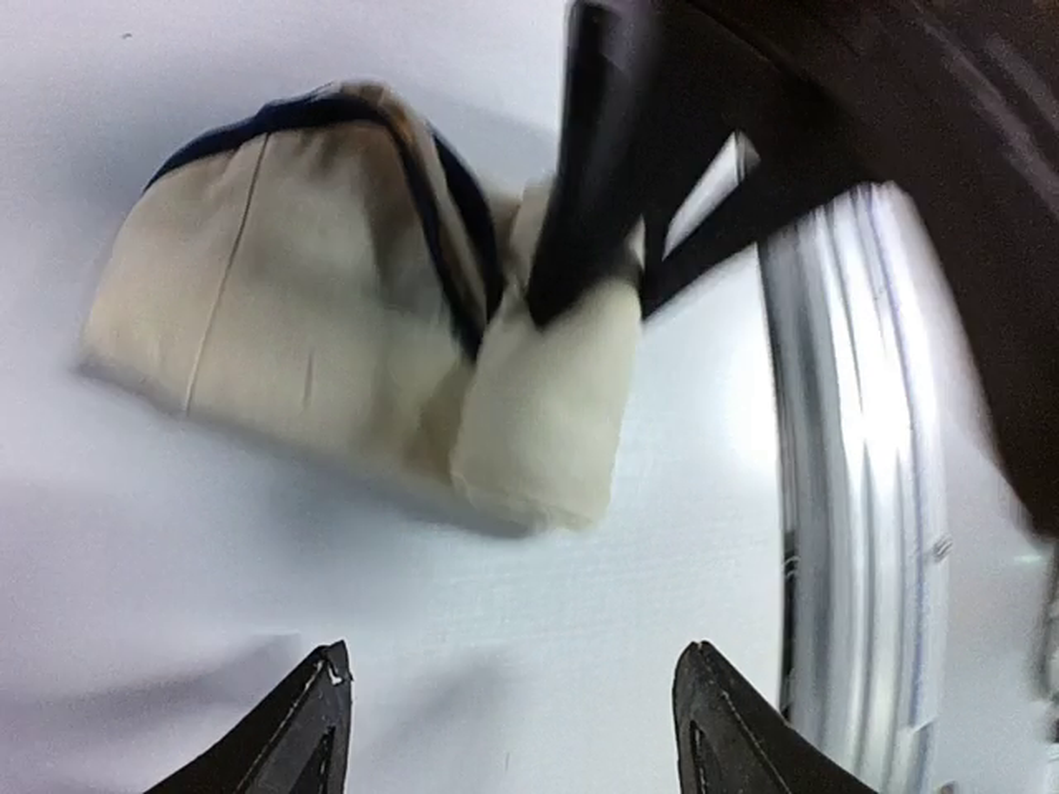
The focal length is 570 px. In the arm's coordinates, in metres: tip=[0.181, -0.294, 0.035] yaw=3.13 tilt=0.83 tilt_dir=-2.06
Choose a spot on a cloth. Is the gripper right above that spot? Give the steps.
Cloth: at (310, 290)
Where the gripper would land: (448, 647)
Gap right in the picture ≈ -0.039 m
Gap up in the picture ≈ 0.077 m
Picture right, in the arm's axes = (cos(yaw), sin(yaw)) = (cos(3.13), sin(3.13)) = (-1.000, 0.012)
Picture up, in the arm's axes = (-sin(yaw), cos(yaw)) = (-0.012, -1.000)
Move = gap right * picture right + gap up * picture up = -0.039 * (-1.000, 0.012) + 0.077 * (-0.012, -1.000) = (0.038, -0.077) m
Goal = tip + move = (0.181, -0.294) + (0.038, -0.077) = (0.219, -0.371) m
Distance to move = sqrt(0.038^2 + (-0.077)^2) = 0.086 m
Lined up (within 0.02 m)? 0.086 >= 0.02, so no
